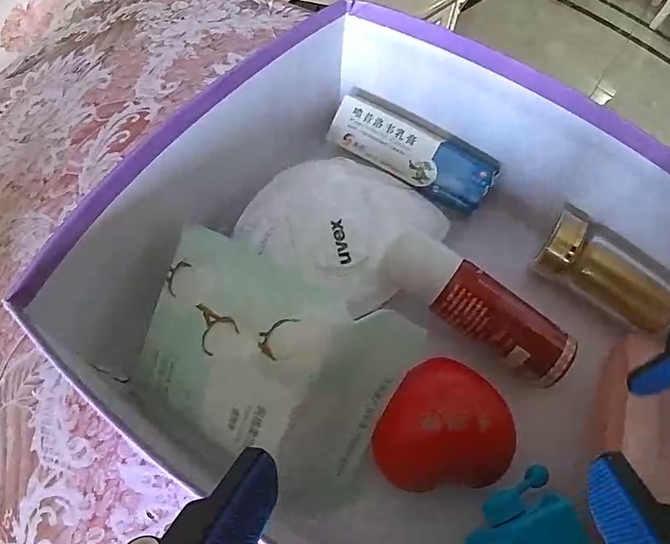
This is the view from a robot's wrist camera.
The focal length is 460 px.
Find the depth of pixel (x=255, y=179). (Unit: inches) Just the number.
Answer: 10.8
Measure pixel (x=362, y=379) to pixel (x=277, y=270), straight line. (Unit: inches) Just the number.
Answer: 2.5
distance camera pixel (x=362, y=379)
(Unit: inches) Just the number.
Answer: 7.8
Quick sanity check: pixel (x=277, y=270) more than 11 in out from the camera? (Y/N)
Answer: N.
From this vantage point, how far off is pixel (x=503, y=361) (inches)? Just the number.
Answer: 9.4
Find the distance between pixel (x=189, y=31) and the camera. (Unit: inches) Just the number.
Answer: 16.8
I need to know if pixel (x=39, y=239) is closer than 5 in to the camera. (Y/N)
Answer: N.
